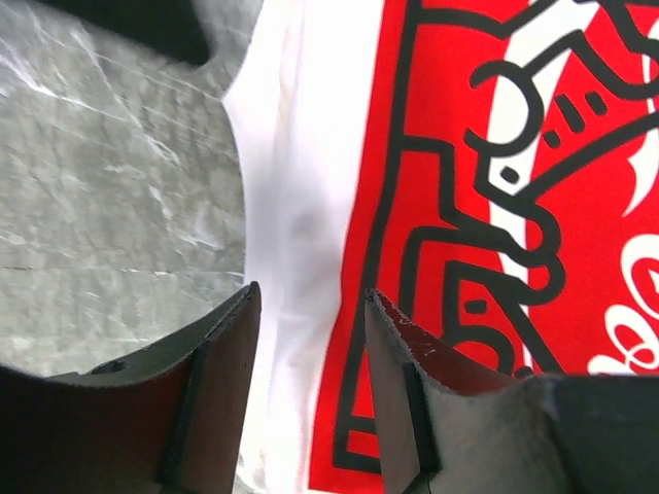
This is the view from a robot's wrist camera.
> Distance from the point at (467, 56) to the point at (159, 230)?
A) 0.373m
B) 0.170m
B)
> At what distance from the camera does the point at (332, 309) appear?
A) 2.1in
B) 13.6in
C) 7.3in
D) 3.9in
C)
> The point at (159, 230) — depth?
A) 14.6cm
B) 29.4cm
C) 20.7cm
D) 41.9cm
C)
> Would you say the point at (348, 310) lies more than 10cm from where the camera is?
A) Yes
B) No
A)
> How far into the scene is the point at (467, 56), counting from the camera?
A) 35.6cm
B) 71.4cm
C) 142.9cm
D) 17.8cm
D)
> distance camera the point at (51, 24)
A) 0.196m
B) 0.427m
A)
